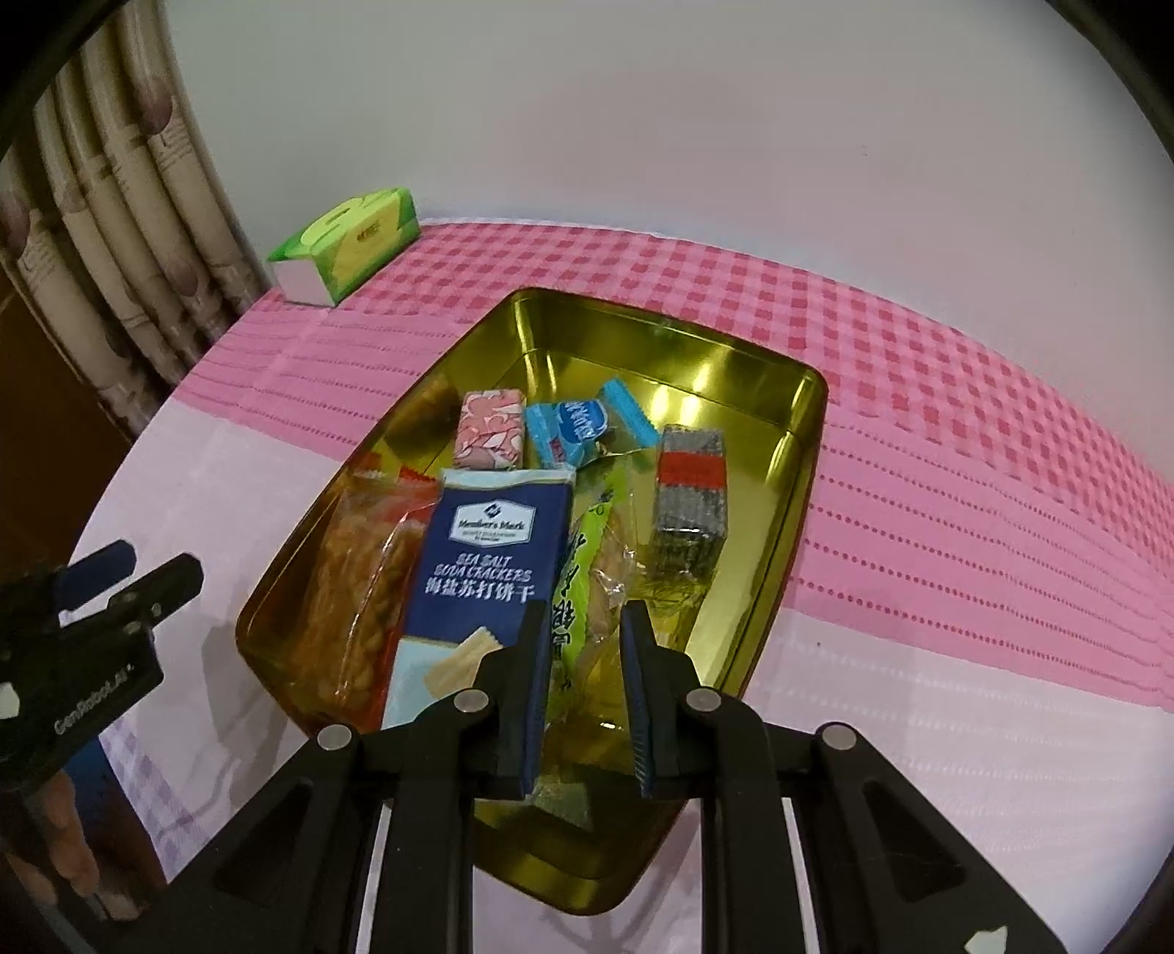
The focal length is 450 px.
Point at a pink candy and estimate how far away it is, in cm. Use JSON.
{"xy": [489, 429], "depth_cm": 20.7}
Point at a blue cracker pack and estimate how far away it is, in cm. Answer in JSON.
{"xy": [491, 557], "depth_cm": 14.4}
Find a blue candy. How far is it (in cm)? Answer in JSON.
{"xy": [579, 425], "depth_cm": 20.7}
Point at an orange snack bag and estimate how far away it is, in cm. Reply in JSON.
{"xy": [367, 564], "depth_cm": 14.9}
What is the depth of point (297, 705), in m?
0.13
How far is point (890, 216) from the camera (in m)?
0.24
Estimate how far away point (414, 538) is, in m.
0.15
